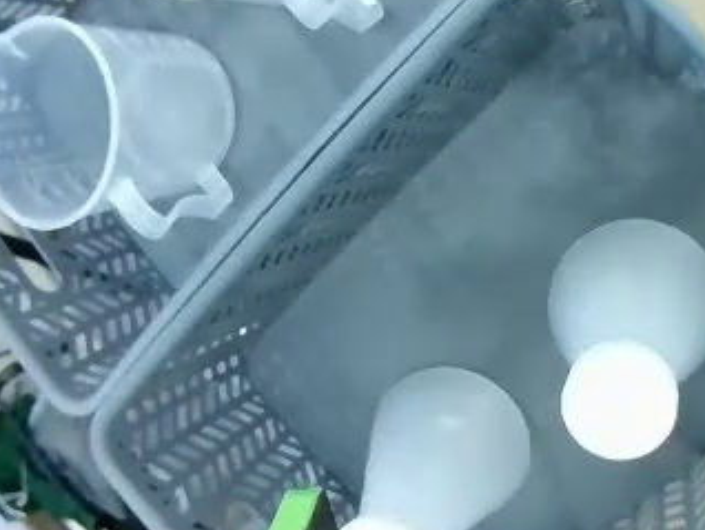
The distance between the lens and the spot at pixel x=382, y=349 is 427 mm.
As for the spot at pixel x=573, y=418 and the spot at pixel x=160, y=440, the farther away is the spot at pixel x=160, y=440.
The real-world distance between the spot at pixel x=464, y=313 and the spot at pixel x=573, y=418 is approximately 154 mm.
Between the spot at pixel x=683, y=114 and the spot at pixel x=249, y=347, the lens is nearest to the spot at pixel x=683, y=114.
From where the picture was taken, the spot at pixel x=497, y=491 is about 369 mm away.
